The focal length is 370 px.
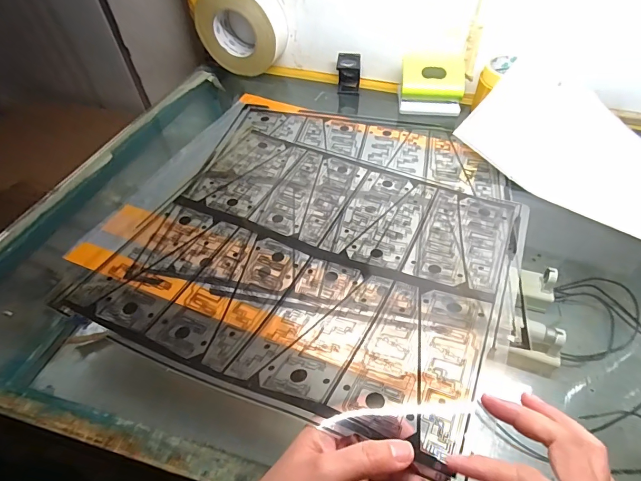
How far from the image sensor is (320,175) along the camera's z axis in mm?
512

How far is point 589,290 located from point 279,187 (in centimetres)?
48.9

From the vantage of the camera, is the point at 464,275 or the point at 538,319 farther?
the point at 538,319

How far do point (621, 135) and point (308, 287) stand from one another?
0.519 meters

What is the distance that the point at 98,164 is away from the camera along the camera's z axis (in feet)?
1.811

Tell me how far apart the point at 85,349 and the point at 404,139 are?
55.1 cm

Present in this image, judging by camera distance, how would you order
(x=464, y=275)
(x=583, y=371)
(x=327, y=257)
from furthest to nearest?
(x=583, y=371) > (x=327, y=257) > (x=464, y=275)

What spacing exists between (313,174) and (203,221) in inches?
6.19

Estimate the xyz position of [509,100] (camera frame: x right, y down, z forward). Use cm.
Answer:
(27.2, -20.2, 51.3)

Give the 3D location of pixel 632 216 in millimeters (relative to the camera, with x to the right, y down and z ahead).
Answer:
(398, -31, 442)

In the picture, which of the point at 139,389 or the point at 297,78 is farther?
the point at 297,78

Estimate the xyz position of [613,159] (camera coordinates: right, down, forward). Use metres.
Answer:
(0.419, -0.115, 0.497)

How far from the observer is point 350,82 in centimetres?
67.8

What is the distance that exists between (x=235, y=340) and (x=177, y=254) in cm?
13.9

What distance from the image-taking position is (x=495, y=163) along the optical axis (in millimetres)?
492

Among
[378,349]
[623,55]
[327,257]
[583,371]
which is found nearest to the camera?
[378,349]

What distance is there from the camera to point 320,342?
33.0cm

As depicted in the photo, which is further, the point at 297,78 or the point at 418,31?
the point at 297,78

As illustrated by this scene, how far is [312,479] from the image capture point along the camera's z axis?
0.221m

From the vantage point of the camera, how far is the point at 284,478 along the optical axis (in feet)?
0.757

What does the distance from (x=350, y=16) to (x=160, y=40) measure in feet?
1.576

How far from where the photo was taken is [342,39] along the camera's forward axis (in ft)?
2.161

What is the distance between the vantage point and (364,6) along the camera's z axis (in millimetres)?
631
